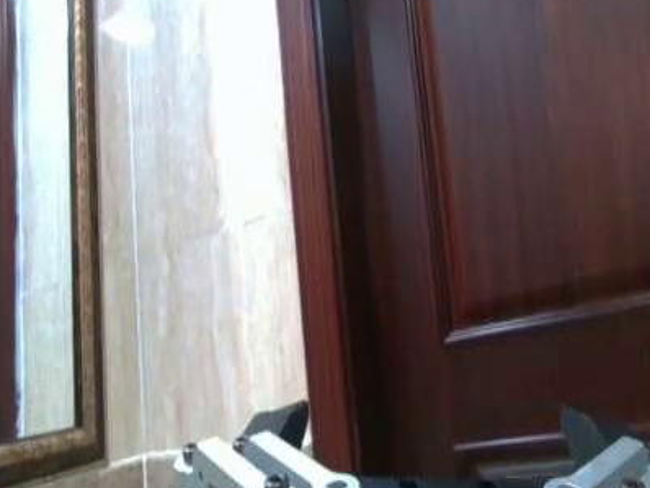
Input: Does point column 10, row 240 lie farther from the camera than point column 307, row 126?
Output: Yes
Input: Depth to point column 515, row 35, please. Answer in centimeters.
Output: 84.1 centimetres
Input: Where along the depth axis is point column 389, row 276, counting from the camera in centimeters?
Output: 92.0 centimetres
Input: what depth is point column 456, row 208 at
Answer in centimeters.
Output: 86.9 centimetres
Input: Point column 476, row 150 is how far from the camera in centimeters?
Output: 86.0 centimetres
Input: How far is point column 10, row 240 away from point column 389, row 276 in centimeters?
Output: 91.3 centimetres
Input: depth from camera for point column 329, row 374
Answer in centimeters.
Output: 83.7 centimetres
Input: Estimate how far point column 329, row 374 lies from point column 476, row 150 in the physical scene. Answer in centimeters.
Output: 36.3 centimetres
